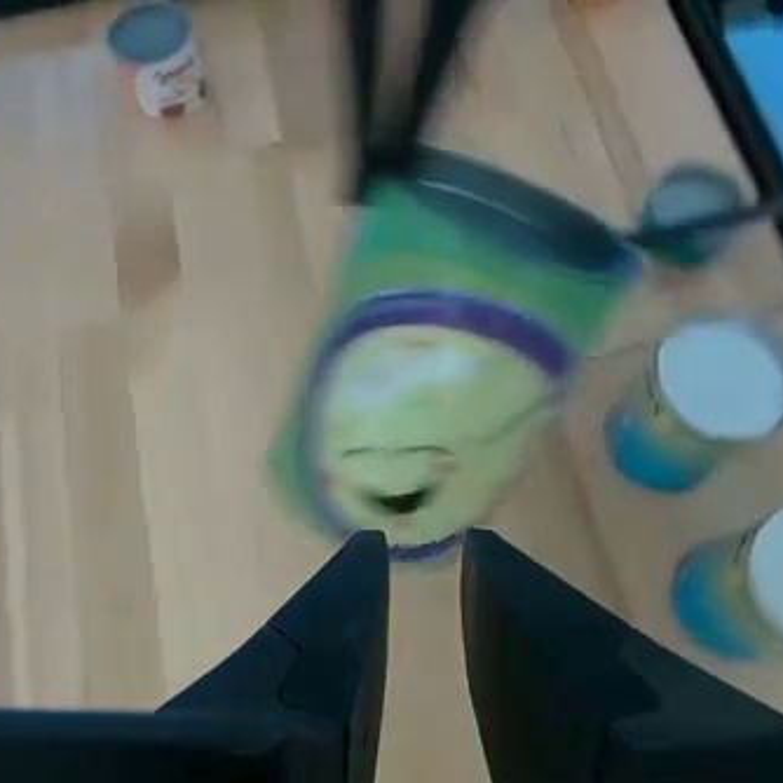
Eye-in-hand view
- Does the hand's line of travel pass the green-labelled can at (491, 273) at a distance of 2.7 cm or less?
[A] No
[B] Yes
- [A] No
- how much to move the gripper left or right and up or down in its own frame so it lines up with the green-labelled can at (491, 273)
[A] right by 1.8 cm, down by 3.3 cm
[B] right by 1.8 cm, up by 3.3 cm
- [B] right by 1.8 cm, up by 3.3 cm
